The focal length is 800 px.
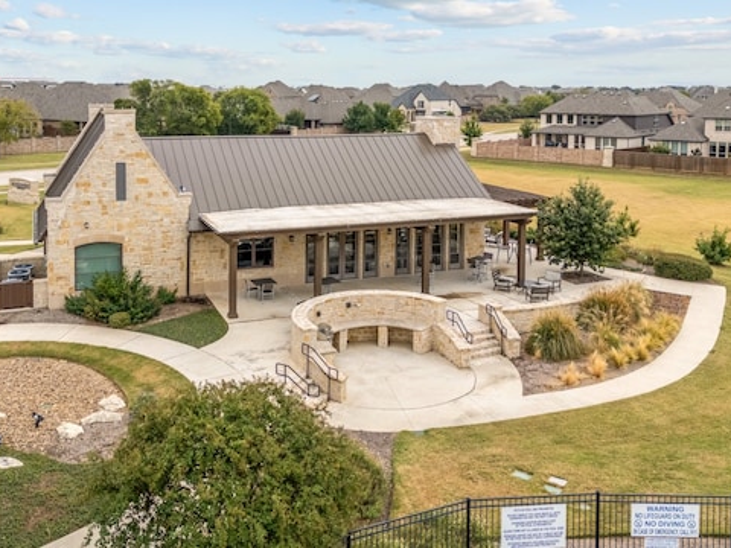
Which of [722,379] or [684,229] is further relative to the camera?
[684,229]

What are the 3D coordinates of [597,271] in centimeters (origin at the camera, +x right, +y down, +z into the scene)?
(992, -10, 3443)

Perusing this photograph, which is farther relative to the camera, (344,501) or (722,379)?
(722,379)

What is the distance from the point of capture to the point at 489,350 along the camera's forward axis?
2462 centimetres

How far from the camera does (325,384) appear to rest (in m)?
21.0

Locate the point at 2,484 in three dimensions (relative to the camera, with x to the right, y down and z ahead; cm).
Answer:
(-681, 396, 1488)

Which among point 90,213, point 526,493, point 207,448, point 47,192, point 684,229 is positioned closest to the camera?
point 207,448

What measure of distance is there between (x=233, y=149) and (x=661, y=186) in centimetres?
4567

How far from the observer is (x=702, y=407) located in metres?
20.9

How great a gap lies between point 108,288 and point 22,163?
5892 centimetres

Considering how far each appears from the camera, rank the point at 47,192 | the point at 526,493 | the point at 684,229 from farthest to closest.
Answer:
the point at 684,229, the point at 47,192, the point at 526,493

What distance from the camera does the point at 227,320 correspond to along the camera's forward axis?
87.4ft

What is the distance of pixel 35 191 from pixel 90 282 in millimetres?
29071

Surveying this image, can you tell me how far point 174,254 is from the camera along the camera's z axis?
28.9m

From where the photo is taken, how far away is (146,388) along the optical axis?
2092cm

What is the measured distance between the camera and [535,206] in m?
35.5

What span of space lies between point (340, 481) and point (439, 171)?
2493 centimetres

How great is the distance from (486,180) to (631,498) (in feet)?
187

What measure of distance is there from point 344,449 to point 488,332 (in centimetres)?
1381

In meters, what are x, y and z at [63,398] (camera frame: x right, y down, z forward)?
(-7.70, 3.16, 20.25)

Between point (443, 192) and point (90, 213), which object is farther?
point (443, 192)

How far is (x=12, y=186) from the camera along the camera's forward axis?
54.1 m

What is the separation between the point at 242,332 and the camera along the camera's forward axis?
1004 inches
